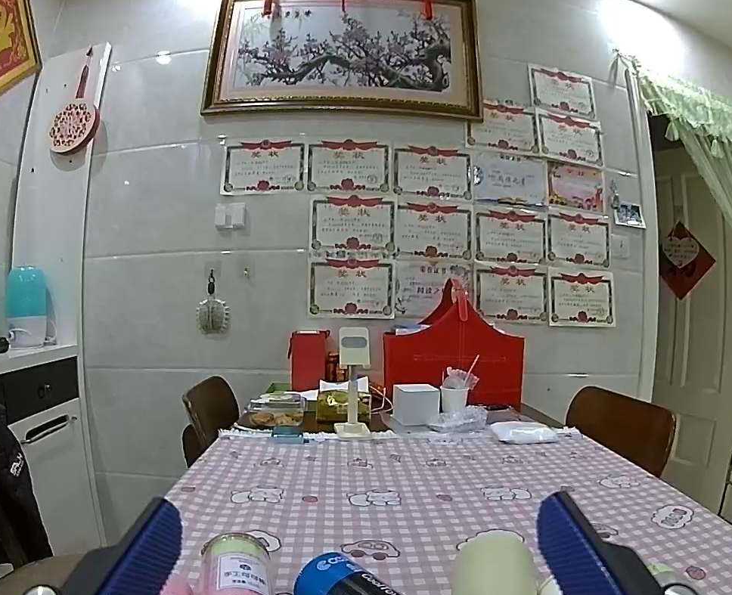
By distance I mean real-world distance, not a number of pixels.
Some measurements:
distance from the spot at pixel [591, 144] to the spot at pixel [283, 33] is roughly 122cm
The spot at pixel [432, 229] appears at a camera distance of 155cm.
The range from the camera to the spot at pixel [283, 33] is 153cm.
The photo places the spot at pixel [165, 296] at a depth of 150cm.
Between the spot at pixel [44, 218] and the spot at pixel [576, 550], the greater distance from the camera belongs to the spot at pixel [44, 218].
